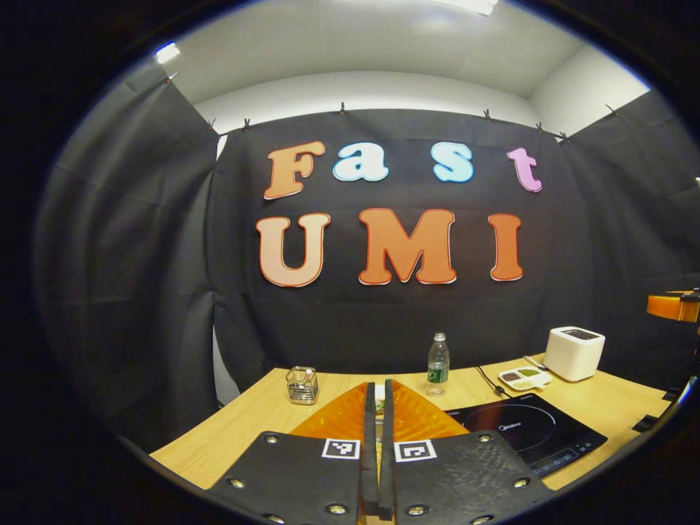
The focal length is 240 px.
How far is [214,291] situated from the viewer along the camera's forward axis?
87.7 centimetres

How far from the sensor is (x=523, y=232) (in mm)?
704

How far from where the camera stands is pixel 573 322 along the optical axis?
0.622m

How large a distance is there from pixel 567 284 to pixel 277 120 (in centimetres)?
158.9

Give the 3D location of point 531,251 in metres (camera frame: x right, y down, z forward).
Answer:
(0.689, -0.055, 0.695)

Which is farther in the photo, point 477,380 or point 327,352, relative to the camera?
point 327,352

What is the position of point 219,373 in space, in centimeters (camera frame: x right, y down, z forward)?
(-59.0, 53.4, 78.7)

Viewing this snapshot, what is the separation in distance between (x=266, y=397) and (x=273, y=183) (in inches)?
34.74

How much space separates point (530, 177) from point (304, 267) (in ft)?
3.351

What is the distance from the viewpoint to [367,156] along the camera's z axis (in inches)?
32.38

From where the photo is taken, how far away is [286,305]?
0.854 m

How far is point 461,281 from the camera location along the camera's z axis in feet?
2.417

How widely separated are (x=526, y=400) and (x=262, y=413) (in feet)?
2.221

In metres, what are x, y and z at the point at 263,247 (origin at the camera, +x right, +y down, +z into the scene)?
(-0.344, -0.067, 0.877)

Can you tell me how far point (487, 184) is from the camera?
0.734 metres

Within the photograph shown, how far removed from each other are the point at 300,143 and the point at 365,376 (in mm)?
1094

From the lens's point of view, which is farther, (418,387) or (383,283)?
(383,283)

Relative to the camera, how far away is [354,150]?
836mm

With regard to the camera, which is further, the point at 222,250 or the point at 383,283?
the point at 222,250

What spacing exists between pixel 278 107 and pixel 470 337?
155.8 cm

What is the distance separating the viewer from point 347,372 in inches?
31.72
